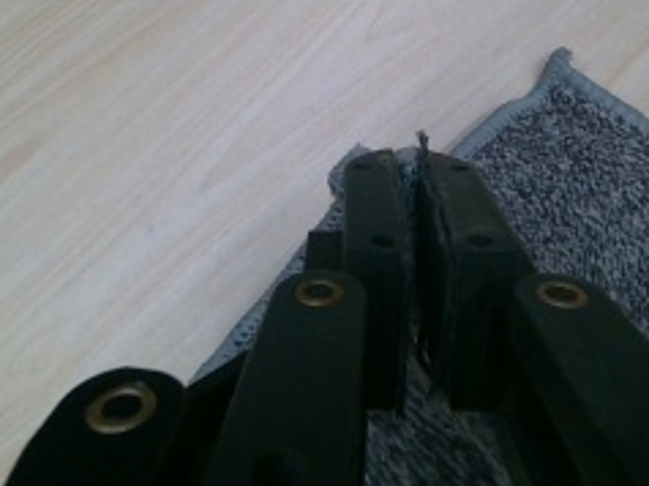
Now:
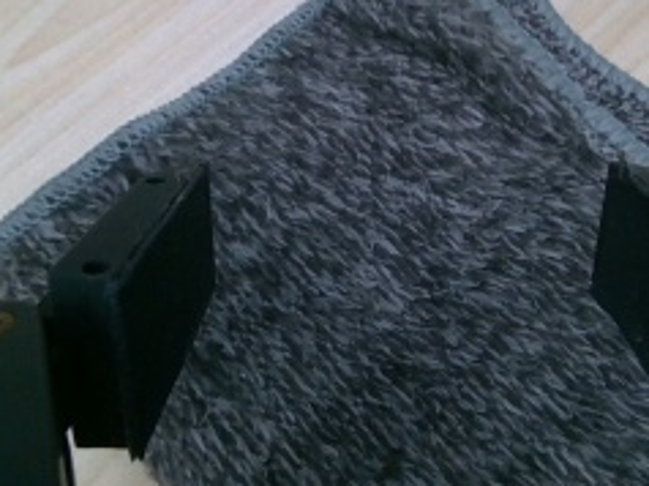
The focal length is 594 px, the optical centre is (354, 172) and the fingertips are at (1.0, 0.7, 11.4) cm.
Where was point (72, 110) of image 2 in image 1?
[255, 228]
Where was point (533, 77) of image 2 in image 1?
[646, 200]
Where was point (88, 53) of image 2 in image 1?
[265, 176]
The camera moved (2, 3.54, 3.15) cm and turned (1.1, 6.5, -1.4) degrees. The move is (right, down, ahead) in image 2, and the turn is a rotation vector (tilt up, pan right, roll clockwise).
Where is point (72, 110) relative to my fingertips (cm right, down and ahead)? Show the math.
Match in image 1: (255, 228)
Lens distortion: small
Without the rotation = (255, 228) rotated by (-1.1, -6.5, 1.4) degrees = (182, 238)
Parallax in y = 238 − 110 = 128 px
Pixels from centre = 238 − 172 = 66 px
Depth = (focal length × move down − pixels from centre × move ahead) / parallax = (594 × 3.54 − 66 × 3.15) / 128 = (2102.76 − 207.9) / 128 = 1894.86 / 128 = 14.8 cm
Right of the camera = (x − centre x) × depth / focal length = (72 − 354) × 14.8 / 594 = -7.0 cm
Down from the camera = (y − centre y) × depth / focal length = (110 − 172) × 14.8 / 594 = -1.5 cm
From the fingertips = (right, down, depth) − fingertips = (-7.0, -1.5, 14.8) − (1.0, 0.7, 11.4) = (-8.0, -2.2, 3.4) cm
Between the fingers? no
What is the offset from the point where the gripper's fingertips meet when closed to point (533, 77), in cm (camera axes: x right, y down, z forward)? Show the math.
Match in image 1: (646, 200)
Lens distortion: small
Without the rotation = (646, 200) rotated by (-1.1, -6.5, 1.4) degrees = (566, 216)
Parallax in y = 216 − 77 = 139 px
Pixels from centre = 216 − 172 = 44 px
Depth = (focal length × move down − pixels from centre × move ahead) / parallax = (594 × 3.54 − 44 × 3.15) / 139 = (2102.76 − 138.6) / 139 = 1964.16 / 139 = 14.1 cm
Right of the camera = (x − centre x) × depth / focal length = (533 − 354) × 14.1 / 594 = 4.2 cm
Down from the camera = (y − centre y) × depth / focal length = (77 − 172) × 14.1 / 594 = -2.3 cm
From the fingertips = (right, down, depth) − fingertips = (4.2, -2.3, 14.1) − (1.0, 0.7, 11.4) = (3.2, -3.0, 2.7) cm
Between the fingers? no
